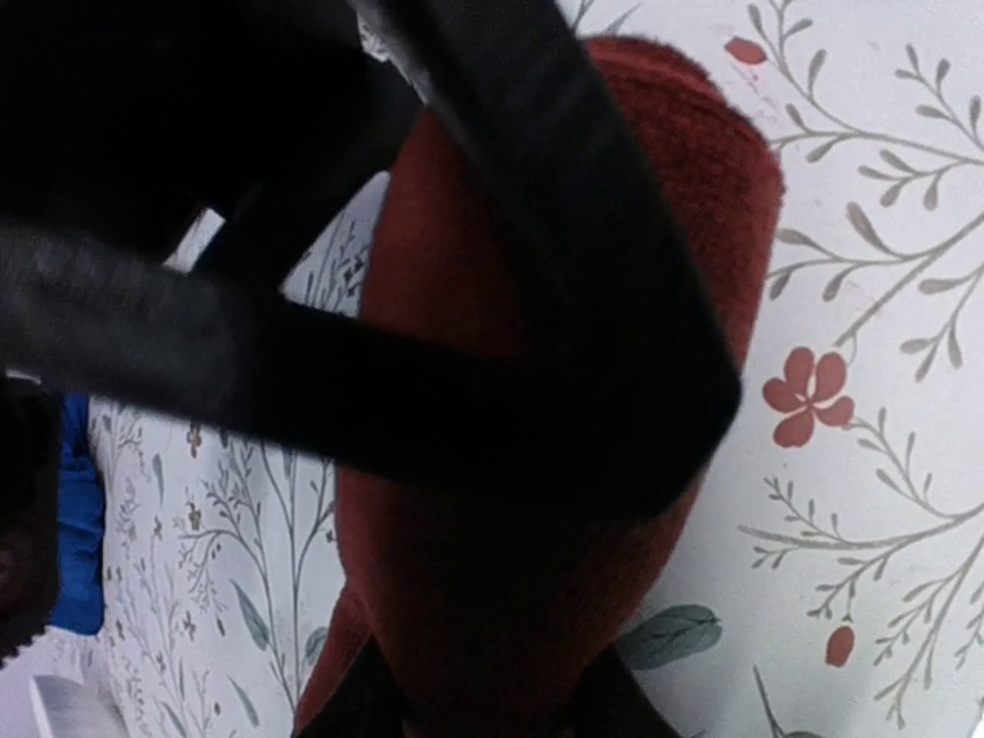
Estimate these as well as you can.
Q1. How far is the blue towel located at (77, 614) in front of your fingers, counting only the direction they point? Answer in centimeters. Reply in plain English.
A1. The axial distance from the jaws to the blue towel located at (77, 614) is 9.9 centimeters.

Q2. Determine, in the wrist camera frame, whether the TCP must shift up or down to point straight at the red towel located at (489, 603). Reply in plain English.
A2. In this camera frame, the fingers aim at the red towel located at (489, 603) once they move up.

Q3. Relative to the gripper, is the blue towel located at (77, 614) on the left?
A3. yes

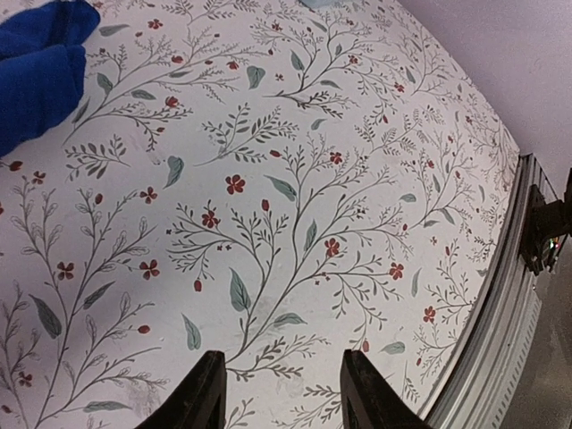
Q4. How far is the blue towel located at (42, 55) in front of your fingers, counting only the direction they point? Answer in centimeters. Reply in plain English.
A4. The axial distance from the jaws to the blue towel located at (42, 55) is 11.3 centimeters.

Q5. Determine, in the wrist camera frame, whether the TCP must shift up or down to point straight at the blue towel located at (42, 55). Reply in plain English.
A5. In this camera frame, the fingers aim at the blue towel located at (42, 55) once they move up.

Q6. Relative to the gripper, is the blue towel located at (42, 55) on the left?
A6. yes

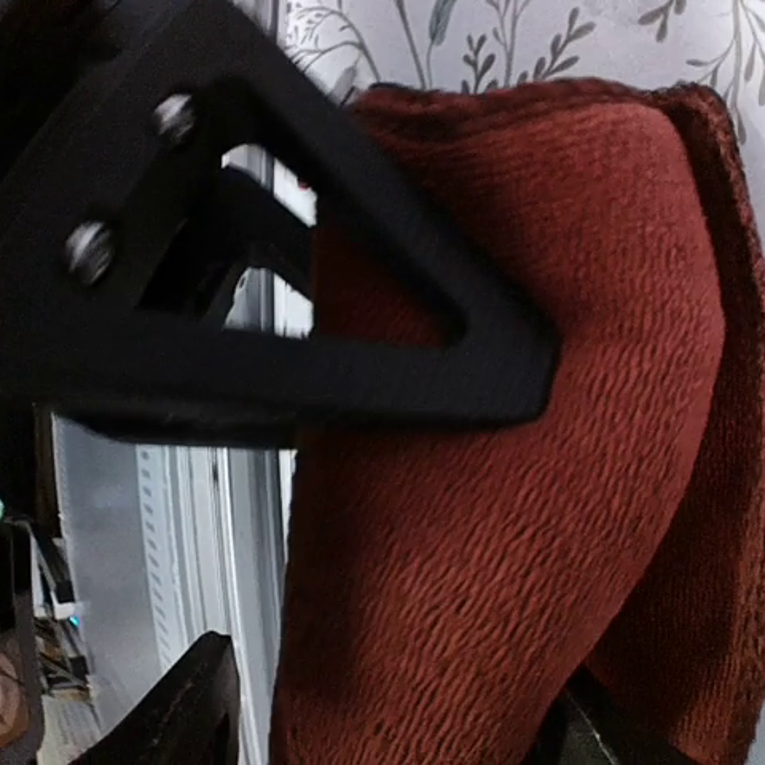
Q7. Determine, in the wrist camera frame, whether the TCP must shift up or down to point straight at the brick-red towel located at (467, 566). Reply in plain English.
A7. In this camera frame, the fingers aim at the brick-red towel located at (467, 566) once they move up.

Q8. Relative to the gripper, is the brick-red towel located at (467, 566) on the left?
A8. no

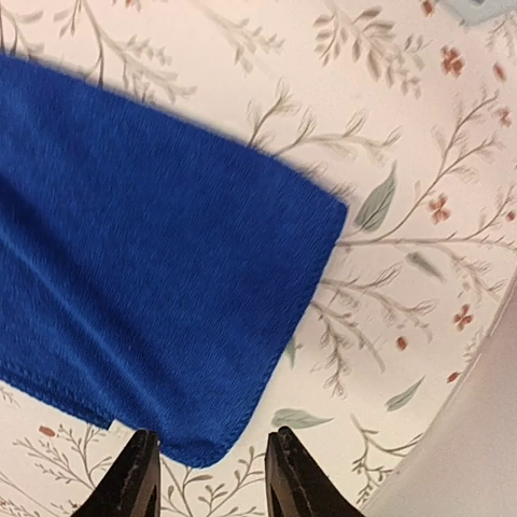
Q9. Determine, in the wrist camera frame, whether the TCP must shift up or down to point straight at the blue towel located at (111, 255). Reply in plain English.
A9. In this camera frame, the fingers aim at the blue towel located at (111, 255) once they move up.

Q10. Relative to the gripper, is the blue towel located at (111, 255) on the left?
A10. yes

